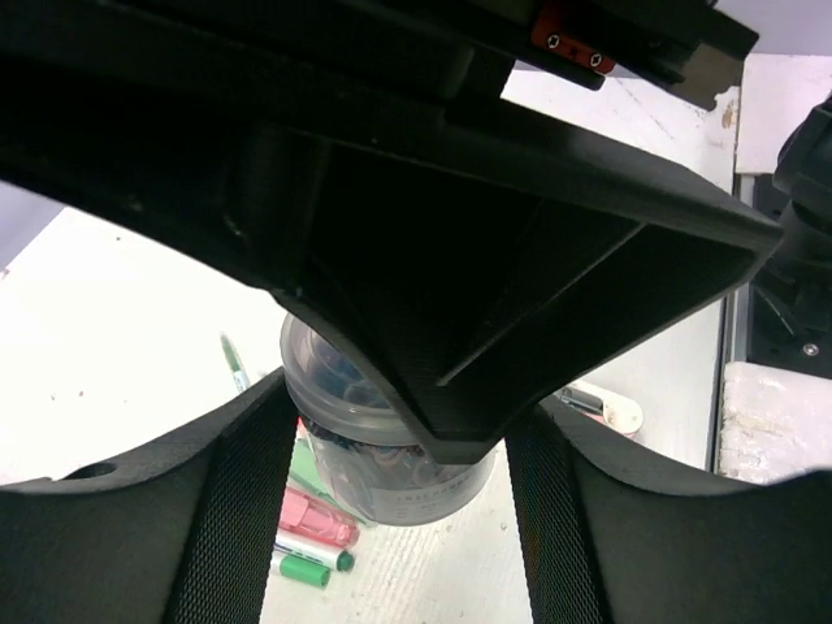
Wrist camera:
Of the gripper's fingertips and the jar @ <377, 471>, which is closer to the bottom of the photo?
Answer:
The jar @ <377, 471>
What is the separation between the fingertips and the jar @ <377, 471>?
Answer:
About 2.9 centimeters
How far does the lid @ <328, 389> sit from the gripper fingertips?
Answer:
About 3.5 centimeters
